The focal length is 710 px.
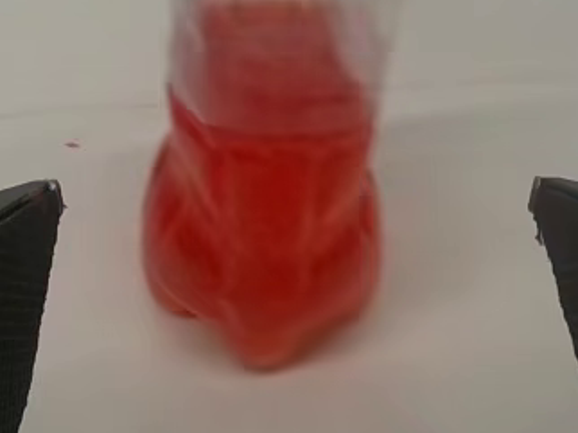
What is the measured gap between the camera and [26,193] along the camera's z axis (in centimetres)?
9.2

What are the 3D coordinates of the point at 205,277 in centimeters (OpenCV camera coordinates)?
(-1.9, 1.4, 16.0)

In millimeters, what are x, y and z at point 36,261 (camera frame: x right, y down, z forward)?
(-33, 6, 92)

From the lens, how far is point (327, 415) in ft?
0.54

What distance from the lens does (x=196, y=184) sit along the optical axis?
0.502ft

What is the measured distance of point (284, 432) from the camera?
16.1 centimetres

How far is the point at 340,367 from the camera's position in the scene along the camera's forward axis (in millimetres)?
175

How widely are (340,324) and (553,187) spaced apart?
91 mm

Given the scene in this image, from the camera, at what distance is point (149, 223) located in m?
0.17

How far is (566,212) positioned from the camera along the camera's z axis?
9.6 cm

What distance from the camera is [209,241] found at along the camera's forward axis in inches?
6.15

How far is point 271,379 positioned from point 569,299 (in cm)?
9.0

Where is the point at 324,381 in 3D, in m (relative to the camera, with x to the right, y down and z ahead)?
(0.008, 0.039, 0.172)

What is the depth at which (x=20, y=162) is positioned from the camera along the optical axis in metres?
0.22
